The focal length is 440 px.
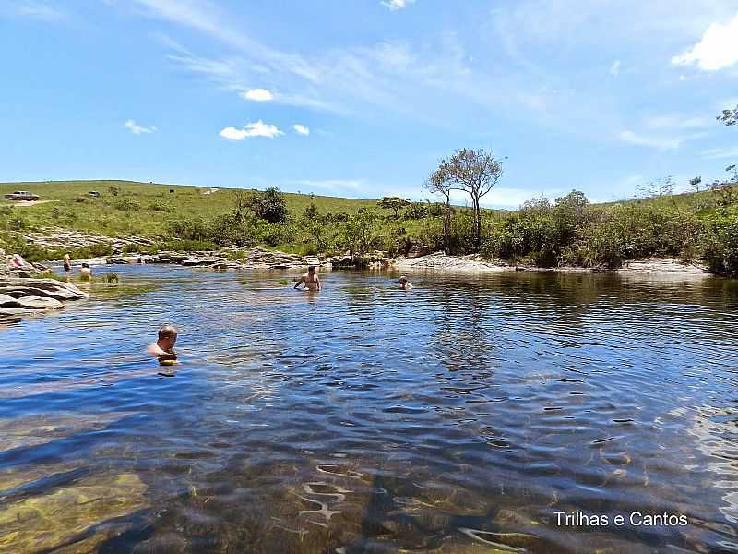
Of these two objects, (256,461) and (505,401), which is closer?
(256,461)

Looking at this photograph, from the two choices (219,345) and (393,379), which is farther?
(219,345)

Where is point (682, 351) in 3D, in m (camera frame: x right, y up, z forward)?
(7.62, -1.81, 10.77)

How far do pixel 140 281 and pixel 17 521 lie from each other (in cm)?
2987

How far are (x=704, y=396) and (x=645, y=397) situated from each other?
1006 millimetres

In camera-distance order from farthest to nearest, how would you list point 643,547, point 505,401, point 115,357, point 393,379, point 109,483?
point 115,357
point 393,379
point 505,401
point 109,483
point 643,547

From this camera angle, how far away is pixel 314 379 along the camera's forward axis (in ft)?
28.3

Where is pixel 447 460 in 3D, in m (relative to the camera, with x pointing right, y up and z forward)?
(0.94, -2.19, 5.29)

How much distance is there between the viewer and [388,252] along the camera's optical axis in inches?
2301

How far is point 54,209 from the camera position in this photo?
7138cm

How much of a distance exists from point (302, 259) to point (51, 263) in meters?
26.1

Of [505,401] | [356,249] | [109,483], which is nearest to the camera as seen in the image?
[109,483]

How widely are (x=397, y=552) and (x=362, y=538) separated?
34 centimetres

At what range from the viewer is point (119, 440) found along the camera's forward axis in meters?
5.85

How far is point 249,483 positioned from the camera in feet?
15.6

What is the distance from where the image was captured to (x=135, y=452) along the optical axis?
18.0ft

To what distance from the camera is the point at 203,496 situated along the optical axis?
4.50 meters

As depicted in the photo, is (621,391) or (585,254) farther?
(585,254)

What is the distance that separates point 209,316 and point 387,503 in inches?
531

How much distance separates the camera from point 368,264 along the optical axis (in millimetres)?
52094

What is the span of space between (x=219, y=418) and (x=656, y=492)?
18.4 feet

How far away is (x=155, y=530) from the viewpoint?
12.9 ft

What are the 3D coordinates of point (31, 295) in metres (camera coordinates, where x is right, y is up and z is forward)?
(-14.02, -0.75, 18.41)
